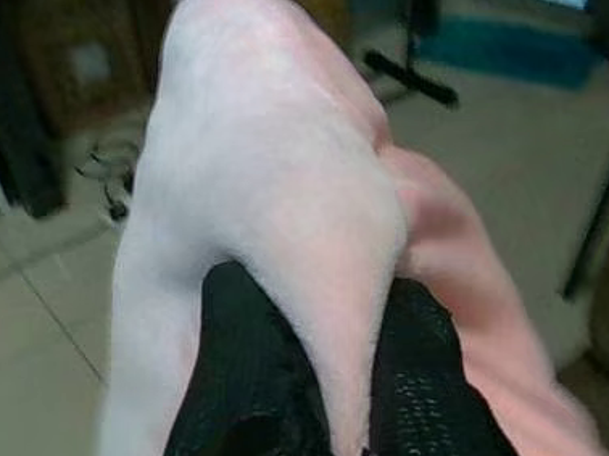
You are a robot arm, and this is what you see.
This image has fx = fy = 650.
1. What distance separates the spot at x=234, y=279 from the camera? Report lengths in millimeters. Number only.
73
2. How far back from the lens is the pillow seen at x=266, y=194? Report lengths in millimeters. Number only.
81
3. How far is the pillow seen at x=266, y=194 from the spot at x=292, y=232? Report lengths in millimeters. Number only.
9
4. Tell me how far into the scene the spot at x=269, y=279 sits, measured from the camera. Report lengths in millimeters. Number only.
71
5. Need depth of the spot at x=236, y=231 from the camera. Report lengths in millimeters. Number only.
81
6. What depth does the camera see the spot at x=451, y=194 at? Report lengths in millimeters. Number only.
141
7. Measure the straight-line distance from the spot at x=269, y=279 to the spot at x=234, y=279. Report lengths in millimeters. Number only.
5
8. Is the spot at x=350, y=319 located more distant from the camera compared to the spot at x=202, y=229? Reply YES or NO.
NO
